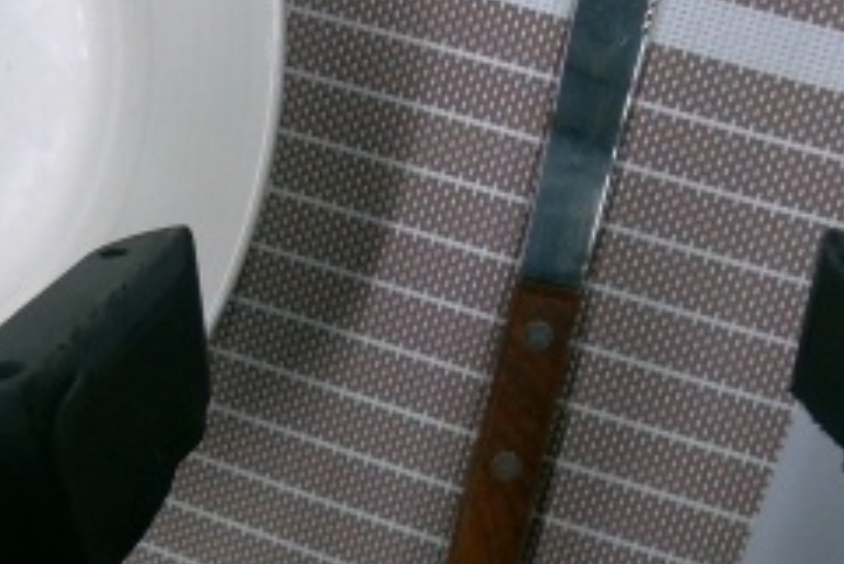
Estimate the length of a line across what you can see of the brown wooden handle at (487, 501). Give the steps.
Physical span ≈ 1.5 cm
Edge pixels: (463, 496), (531, 512)
Span in the image = √((531 − 463)² + (512 − 496)²) = 70 px
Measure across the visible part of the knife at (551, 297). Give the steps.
Physical span ≈ 1.3 cm
Edge pixels: (517, 290), (579, 304)
Span in the image = √((579 − 517)² + (304 − 290)²) = 64 px
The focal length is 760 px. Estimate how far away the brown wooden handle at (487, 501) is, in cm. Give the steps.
Depth = focal length × physical span ÷ span in the image = 760 × 1.5 ÷ 70 = 16.3 cm
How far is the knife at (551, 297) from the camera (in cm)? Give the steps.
Depth = focal length × physical span ÷ span in the image = 760 × 1.3 ÷ 64 = 15.4 cm
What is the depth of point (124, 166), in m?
0.160
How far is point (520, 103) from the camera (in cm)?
15.9
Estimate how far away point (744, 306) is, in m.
0.157
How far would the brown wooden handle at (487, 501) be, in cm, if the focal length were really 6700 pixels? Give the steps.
Depth = focal length × physical span ÷ span in the image = 6700 × 1.5 ÷ 70 = 143.6 cm
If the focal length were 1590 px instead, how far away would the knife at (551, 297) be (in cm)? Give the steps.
Depth = focal length × physical span ÷ span in the image = 1590 × 1.3 ÷ 64 = 32.3 cm
